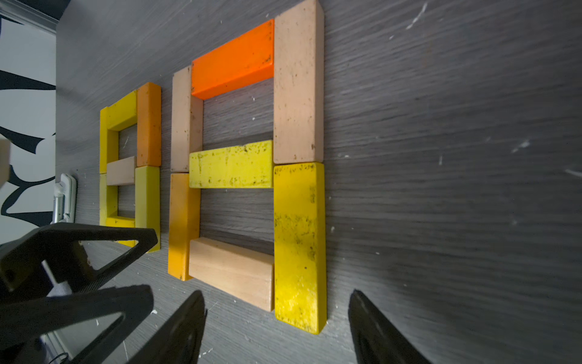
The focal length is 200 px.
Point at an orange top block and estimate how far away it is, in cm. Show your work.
Pixel: (232, 60)
Opposite edges: (225, 44), (247, 85)
Apparent size = sqrt((247 - 225)^2 + (85 - 44)^2) = 47 px
Actual size: about 3.4 cm
Depth = focal length * actual size / apparent size = 200 * 3.4 / 47 = 14.5 cm
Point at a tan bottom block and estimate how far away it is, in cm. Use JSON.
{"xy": [231, 271], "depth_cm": 15.3}
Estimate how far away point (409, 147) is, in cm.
10.2
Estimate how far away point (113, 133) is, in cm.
30.9
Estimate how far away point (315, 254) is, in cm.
11.6
